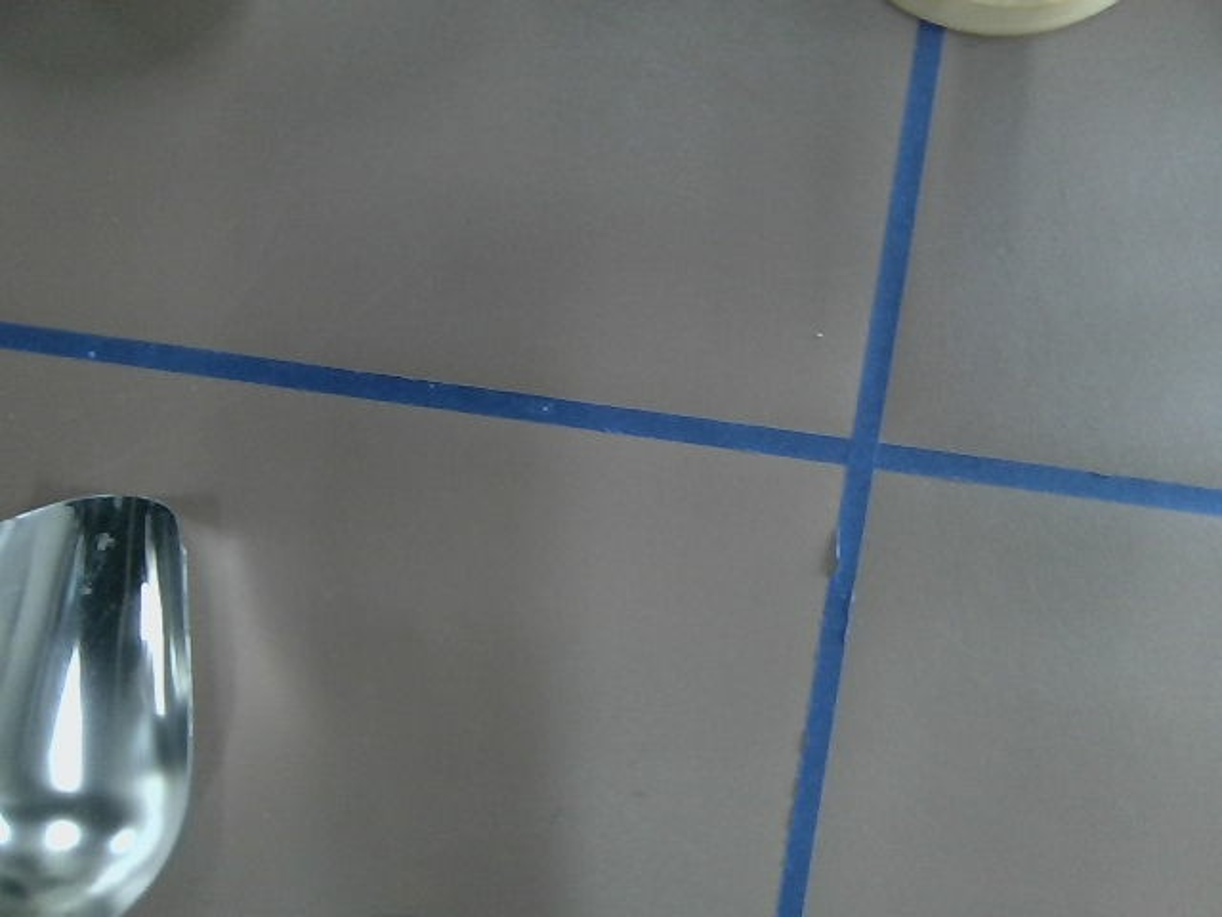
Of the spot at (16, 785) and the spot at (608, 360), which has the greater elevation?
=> the spot at (16, 785)
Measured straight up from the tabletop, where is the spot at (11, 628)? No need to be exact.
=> 2 centimetres
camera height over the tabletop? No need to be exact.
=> 33 centimetres
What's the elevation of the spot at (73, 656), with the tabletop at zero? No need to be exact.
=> 2 centimetres
